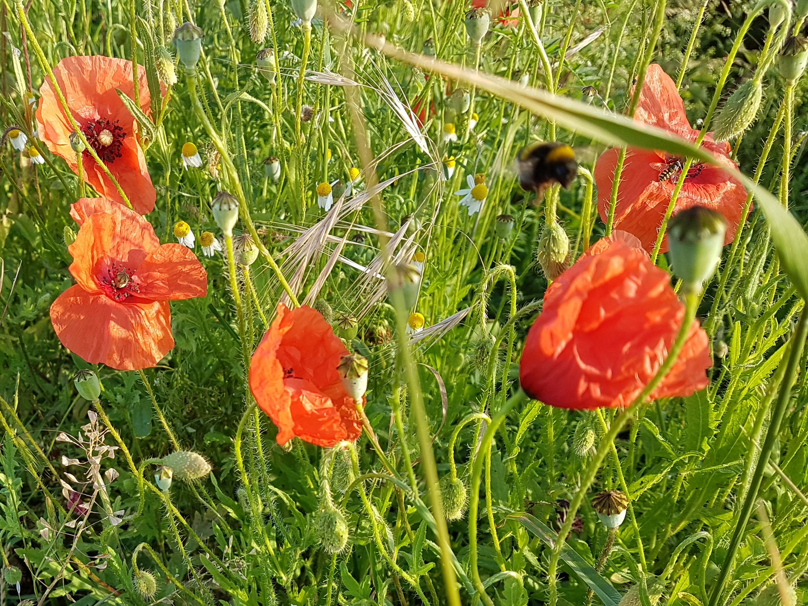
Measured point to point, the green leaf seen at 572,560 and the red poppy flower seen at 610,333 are 5.7 in apart.
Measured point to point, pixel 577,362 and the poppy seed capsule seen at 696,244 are 1.9 in apart.
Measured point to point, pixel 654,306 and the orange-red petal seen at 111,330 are 9.1 in apart.
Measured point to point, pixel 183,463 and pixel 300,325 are 2.4 in apart.
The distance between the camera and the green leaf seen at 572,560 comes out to 15.4 in.
